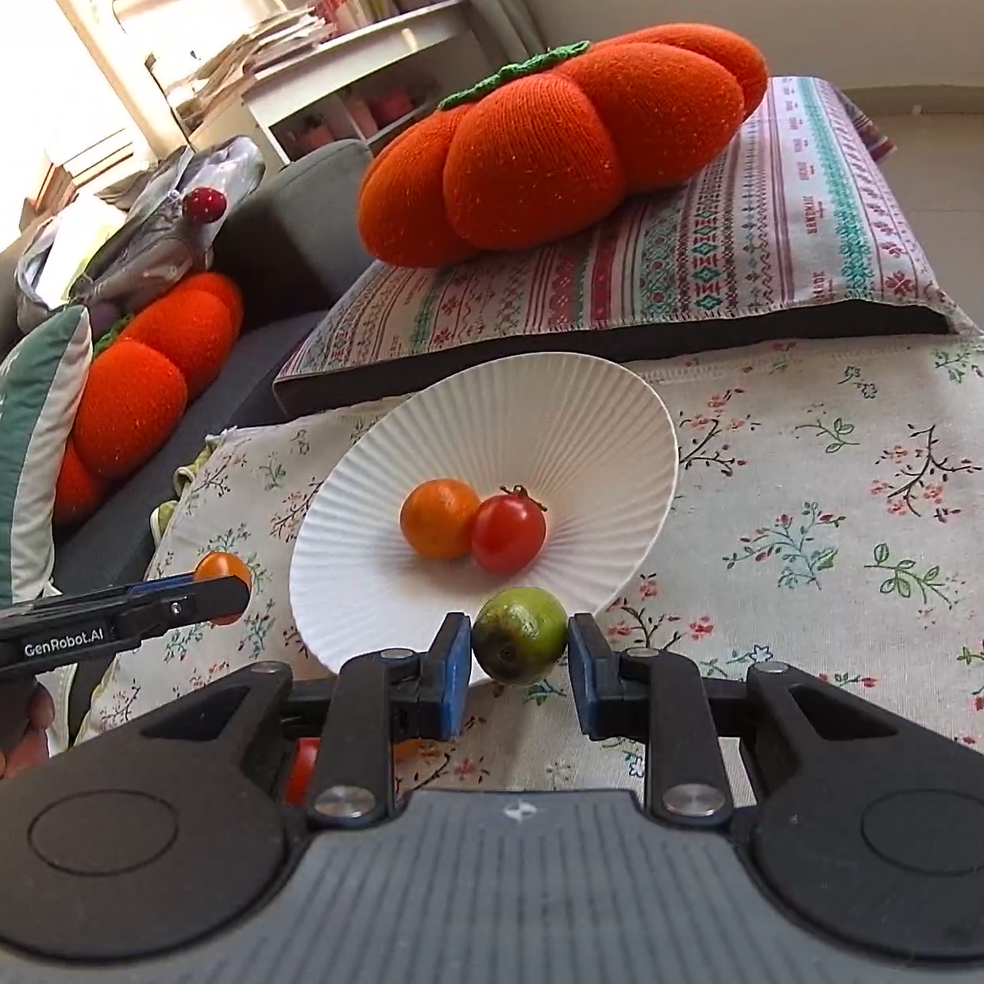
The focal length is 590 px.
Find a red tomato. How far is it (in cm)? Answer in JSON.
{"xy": [507, 538], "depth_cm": 27.9}
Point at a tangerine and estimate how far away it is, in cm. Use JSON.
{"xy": [436, 515], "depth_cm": 29.6}
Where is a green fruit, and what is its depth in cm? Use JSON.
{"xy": [520, 627], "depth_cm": 13.4}
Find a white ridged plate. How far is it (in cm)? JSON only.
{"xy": [577, 430], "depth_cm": 31.7}
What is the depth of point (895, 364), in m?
0.270
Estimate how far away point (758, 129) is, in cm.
43.5
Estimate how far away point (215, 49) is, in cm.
100.5
